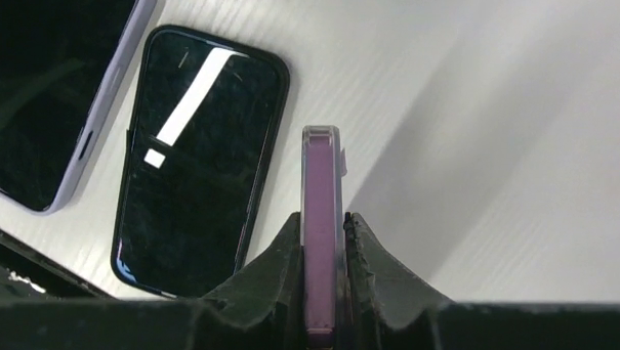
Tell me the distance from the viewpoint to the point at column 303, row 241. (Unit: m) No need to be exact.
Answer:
0.11m
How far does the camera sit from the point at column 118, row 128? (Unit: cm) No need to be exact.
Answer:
25cm
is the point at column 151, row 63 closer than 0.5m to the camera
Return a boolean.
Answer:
true
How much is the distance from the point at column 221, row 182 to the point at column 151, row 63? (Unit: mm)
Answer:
70mm
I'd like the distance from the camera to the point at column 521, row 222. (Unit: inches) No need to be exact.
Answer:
9in
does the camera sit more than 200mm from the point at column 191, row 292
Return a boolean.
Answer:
true
